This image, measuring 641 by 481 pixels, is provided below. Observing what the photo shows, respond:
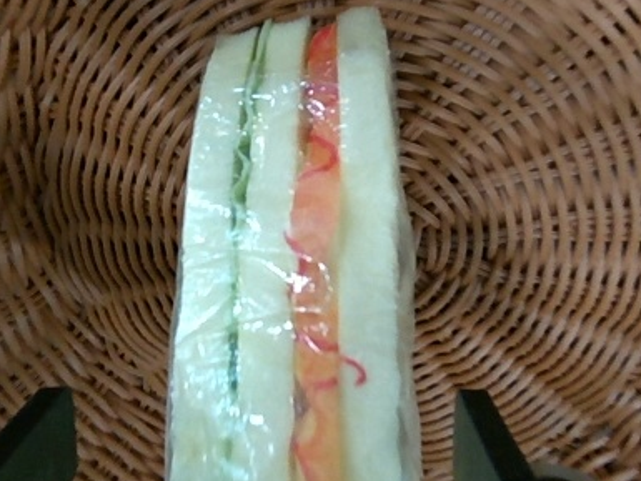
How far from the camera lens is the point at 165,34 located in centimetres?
18.5

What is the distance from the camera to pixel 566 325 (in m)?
0.211

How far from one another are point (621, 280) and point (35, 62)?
19.3 cm

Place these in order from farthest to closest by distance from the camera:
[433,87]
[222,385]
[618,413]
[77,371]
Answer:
[77,371] → [618,413] → [433,87] → [222,385]

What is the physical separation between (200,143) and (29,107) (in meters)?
0.086

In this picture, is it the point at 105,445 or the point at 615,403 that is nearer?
the point at 615,403

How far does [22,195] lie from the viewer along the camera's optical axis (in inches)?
8.55

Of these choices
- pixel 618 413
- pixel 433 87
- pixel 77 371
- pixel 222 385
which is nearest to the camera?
pixel 222 385

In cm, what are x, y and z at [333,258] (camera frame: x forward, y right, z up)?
(13.8, 0.3, -0.4)

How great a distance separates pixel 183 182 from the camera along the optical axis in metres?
0.203

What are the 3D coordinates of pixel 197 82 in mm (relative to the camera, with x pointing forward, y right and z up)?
(188, -36, 47)

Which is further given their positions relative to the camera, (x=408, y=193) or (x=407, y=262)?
(x=408, y=193)

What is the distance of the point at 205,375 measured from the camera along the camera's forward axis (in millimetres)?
137

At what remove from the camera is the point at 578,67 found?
0.564ft

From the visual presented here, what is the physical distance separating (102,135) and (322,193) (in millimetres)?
96

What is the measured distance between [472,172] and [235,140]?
0.267 ft

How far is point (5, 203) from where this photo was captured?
21.5cm

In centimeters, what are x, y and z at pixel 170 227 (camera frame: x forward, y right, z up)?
(21.2, -4.9, 0.5)

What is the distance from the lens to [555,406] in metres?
0.227

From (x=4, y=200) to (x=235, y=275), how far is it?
11.6cm

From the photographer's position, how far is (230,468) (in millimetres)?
131

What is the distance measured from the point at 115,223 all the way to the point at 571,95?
149 millimetres

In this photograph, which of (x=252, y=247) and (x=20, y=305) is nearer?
(x=252, y=247)
